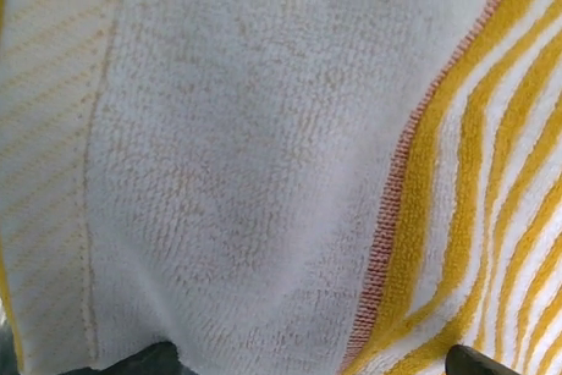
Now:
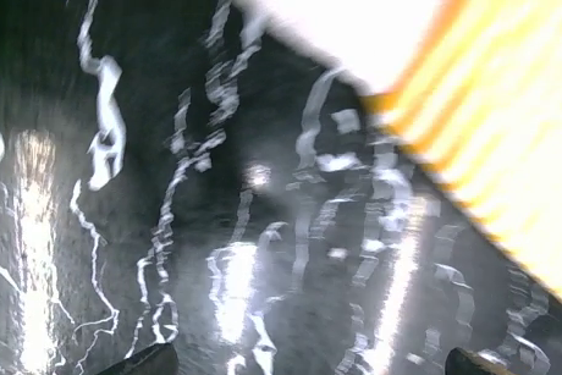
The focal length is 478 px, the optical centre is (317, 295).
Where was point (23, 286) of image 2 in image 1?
out of view
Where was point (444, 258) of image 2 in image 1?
out of view
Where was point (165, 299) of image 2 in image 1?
out of view
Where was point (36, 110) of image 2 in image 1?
out of view
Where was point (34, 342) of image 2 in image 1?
out of view
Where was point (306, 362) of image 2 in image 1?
out of view
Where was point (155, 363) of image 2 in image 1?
on the gripper
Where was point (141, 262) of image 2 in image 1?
out of view
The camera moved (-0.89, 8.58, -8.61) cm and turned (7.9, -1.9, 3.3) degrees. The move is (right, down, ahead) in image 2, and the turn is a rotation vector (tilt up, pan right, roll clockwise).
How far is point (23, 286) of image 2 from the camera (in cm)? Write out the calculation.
Match in image 1: out of view, so can't triangulate
Depth ≈ 21.6 cm
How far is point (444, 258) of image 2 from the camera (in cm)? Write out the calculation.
Match in image 1: out of view, so can't triangulate
Depth ≈ 28.1 cm
